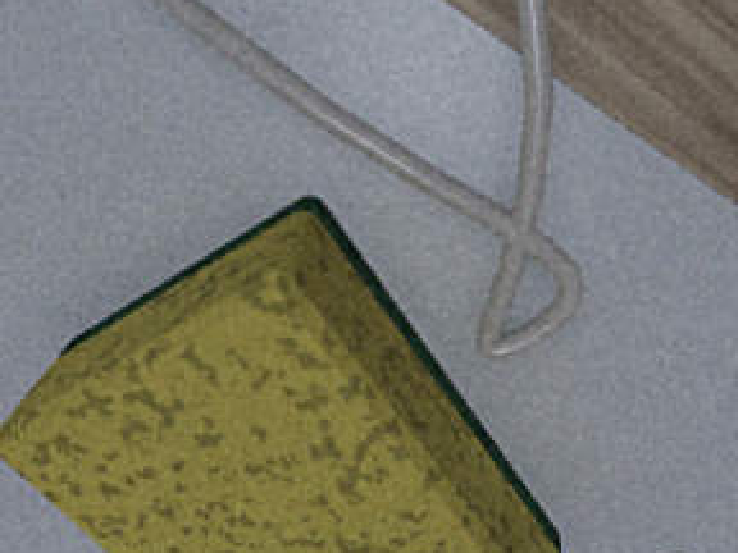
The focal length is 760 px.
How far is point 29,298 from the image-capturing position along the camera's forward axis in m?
0.140

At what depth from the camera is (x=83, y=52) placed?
0.119 m

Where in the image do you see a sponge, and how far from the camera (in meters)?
(301,482), 0.113 meters

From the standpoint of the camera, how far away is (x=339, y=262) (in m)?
0.118

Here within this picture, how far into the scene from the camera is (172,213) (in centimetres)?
12.9

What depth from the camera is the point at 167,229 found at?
0.429ft

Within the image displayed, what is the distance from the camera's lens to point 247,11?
4.49 inches

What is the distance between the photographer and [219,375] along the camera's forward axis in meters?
0.106

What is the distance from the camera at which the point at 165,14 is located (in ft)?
0.378

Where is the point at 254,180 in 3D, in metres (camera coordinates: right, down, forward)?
(-0.018, -0.015, 0.126)
